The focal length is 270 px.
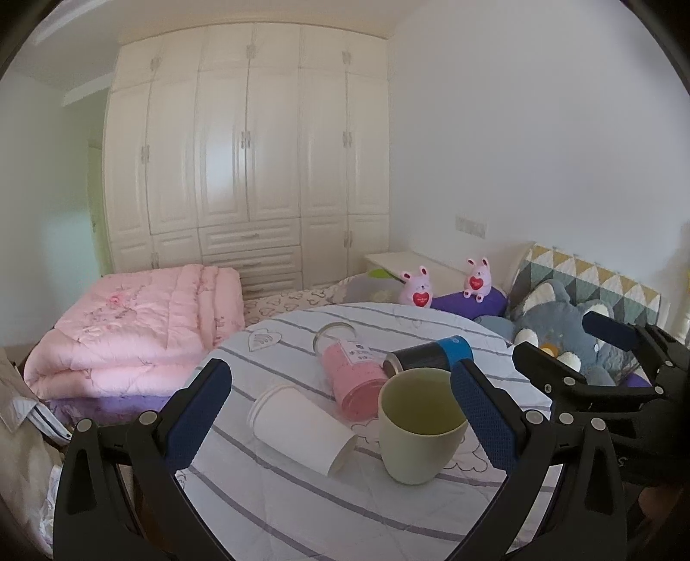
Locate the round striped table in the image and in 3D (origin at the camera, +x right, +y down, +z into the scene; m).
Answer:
(301, 508), at (-0.032, 0.196, 0.169)

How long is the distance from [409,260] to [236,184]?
1355 mm

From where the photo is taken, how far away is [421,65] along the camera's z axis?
138.7 centimetres

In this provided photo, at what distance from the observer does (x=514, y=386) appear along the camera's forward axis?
0.984 ft

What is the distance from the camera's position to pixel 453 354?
0.306 m

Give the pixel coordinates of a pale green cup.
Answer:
(416, 427)

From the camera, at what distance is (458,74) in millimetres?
1133

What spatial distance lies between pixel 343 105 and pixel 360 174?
605 millimetres

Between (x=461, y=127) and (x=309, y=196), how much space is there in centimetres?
120.4

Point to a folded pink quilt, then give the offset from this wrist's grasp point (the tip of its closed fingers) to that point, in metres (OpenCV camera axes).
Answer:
(129, 332), offset (-0.695, 0.125, 0.540)

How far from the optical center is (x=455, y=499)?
6.60 inches

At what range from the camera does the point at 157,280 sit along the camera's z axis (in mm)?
1152

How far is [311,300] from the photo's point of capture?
1.602m

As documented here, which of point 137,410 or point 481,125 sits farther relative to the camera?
point 481,125

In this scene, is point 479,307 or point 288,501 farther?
point 479,307

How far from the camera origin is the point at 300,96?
164.3cm

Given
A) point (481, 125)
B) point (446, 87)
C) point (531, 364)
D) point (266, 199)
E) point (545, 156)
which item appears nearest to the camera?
point (531, 364)

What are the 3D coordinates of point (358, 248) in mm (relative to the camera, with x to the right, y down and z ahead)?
(166, -298, 2219)

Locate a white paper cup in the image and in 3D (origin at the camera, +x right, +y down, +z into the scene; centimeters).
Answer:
[299, 427], at (-3.5, 12.8, 21.3)

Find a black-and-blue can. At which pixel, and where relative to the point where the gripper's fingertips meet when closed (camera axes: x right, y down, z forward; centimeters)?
(431, 353), offset (11.5, 5.1, 17.6)

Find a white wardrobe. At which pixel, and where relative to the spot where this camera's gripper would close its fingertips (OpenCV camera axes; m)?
[245,151], offset (-0.675, -0.999, 1.542)

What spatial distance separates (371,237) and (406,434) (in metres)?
2.141

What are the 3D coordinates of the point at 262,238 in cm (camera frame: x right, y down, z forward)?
(-57.0, -34.5, 192.4)
